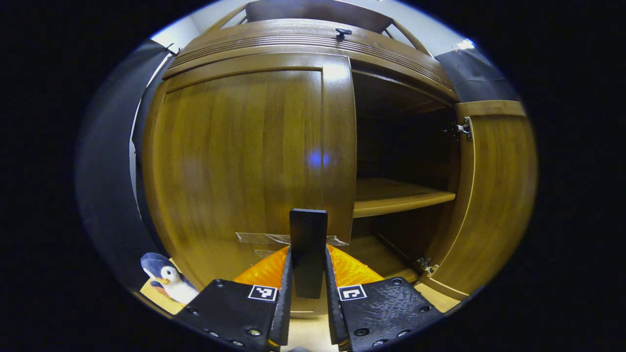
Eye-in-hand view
The depth offset of point (235, 144) relative to point (372, 284) is 7.4 cm.
In camera coordinates, point (327, 253) has a depth of 12.0 cm.
The distance between the lens and point (350, 191) is 14.6 cm.
From where the picture was taken, point (256, 245) is about 15.5 cm away.
Of point (179, 171) and point (433, 222), the one farther from the camera is point (433, 222).
